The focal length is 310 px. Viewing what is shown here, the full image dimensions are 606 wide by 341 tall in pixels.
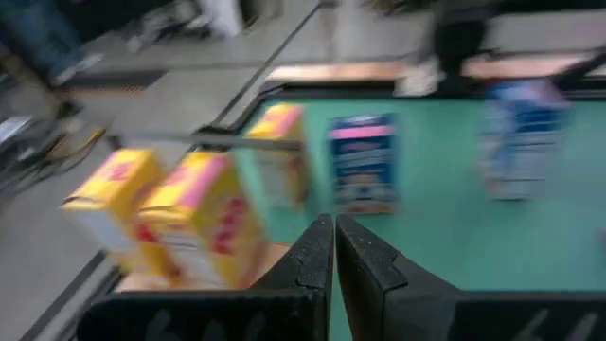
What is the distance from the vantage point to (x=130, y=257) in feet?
0.886

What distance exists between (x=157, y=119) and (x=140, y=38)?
2.556 meters

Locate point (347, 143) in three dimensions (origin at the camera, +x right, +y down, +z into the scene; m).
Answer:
(0.044, -0.031, 0.317)

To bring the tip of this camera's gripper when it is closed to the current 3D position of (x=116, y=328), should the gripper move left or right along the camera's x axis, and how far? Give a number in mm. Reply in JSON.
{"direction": "left", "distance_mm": 33}

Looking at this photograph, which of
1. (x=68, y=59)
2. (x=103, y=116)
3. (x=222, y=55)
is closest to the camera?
(x=103, y=116)

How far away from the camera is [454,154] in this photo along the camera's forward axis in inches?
17.24

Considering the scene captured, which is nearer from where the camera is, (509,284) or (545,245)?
(509,284)

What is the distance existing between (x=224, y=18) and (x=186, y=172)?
417.3 centimetres

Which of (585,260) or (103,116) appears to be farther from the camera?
(103,116)

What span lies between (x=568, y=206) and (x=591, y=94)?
0.247 m

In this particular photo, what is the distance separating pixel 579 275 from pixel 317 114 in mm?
430

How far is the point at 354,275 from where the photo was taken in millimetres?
77

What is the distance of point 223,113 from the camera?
246.8cm

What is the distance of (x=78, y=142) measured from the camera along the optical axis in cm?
250.3

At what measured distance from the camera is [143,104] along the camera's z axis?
284.0 centimetres

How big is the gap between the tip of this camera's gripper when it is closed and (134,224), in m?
0.214

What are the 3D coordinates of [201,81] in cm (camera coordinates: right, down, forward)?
(-103.4, -90.4, 302.5)

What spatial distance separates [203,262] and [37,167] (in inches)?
112.15

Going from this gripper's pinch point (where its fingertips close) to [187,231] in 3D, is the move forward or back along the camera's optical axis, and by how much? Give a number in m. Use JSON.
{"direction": "forward", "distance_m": 0.109}

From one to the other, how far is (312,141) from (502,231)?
299 millimetres

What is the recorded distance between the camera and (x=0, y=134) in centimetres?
247.7

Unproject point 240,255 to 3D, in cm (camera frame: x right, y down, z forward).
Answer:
(-5.8, 7.3, 27.5)

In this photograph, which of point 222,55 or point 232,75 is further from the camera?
point 222,55

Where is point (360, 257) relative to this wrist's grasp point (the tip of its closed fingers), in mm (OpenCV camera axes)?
(3, 1, -37)

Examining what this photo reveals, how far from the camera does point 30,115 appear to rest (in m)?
2.829

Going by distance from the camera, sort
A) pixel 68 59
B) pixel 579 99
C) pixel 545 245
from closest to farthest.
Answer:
1. pixel 545 245
2. pixel 579 99
3. pixel 68 59

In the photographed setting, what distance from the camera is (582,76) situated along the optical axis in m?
0.448
